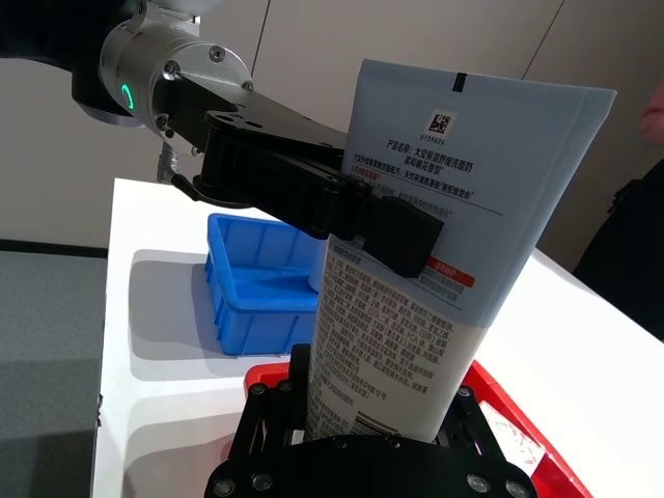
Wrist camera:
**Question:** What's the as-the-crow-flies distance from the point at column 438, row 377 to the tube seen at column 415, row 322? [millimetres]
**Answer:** 19

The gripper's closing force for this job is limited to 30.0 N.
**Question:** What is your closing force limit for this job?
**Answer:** 30.0 N

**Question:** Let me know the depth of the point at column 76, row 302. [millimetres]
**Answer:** 1214

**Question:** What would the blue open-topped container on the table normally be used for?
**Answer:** It is normally used for holding, sorting or storing small items.

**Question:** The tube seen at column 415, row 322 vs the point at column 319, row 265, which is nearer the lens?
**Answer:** tube seen at column 415, row 322

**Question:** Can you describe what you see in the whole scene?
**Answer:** A pale blue and white squeeze tube with printed Chinese text is held upright in front of the camera, with a black gripper below it and another robot arm reaching in from the upper left. Behind it is a white table with a blue bin and a red container. A grey floor and plain wall panels are in the background, and part of a person in dark clothing is at the right edge.

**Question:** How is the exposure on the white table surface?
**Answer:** The white table surface is very bright and looks overexposed in places.

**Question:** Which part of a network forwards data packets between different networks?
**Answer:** A router

